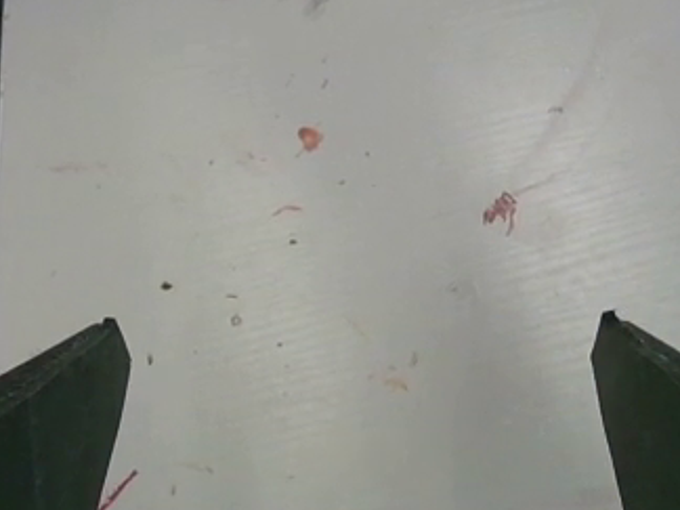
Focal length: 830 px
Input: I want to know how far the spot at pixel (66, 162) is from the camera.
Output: 39.7 cm.
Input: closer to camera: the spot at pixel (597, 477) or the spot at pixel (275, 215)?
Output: The spot at pixel (597, 477).
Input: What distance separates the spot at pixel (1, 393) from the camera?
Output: 11.4 cm.
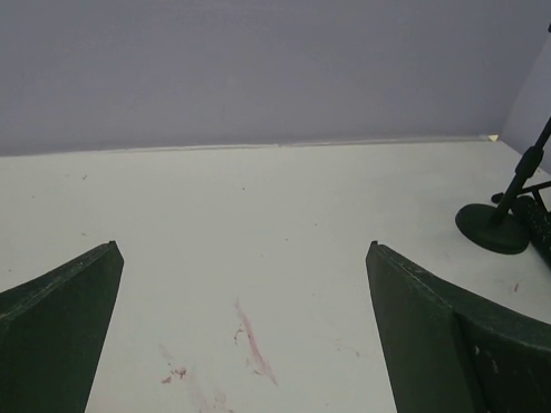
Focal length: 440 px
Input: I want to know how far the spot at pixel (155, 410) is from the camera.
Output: 38.5 cm.
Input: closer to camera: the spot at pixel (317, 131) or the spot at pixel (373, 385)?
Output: The spot at pixel (373, 385).
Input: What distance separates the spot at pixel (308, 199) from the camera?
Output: 69.0 cm.
